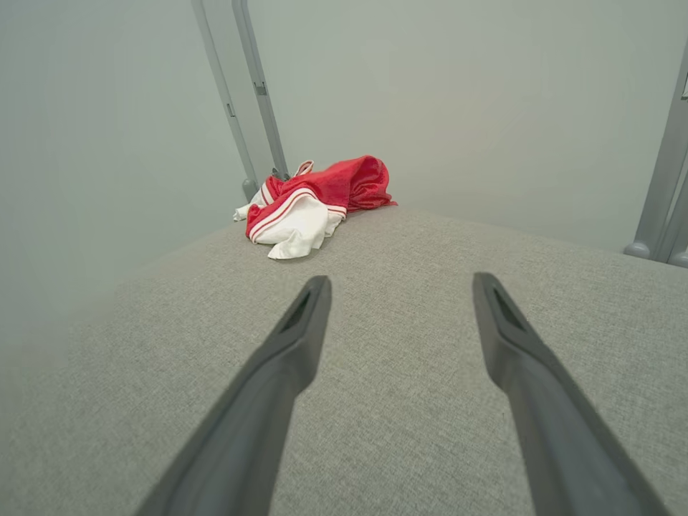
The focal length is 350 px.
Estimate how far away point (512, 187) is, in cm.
68.5
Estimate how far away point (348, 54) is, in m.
0.78
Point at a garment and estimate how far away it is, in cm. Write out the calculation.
Position in the image: (321, 193)
Edges: (249, 239), (380, 160)
Apparent size = √((380 − 249)² + (239 − 160)²) = 153 px
Real size ≈ 20.8 cm
Depth = focal length × real size ÷ apparent size = 350 × 20.8 ÷ 153 = 47.6 cm
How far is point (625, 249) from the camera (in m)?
0.60
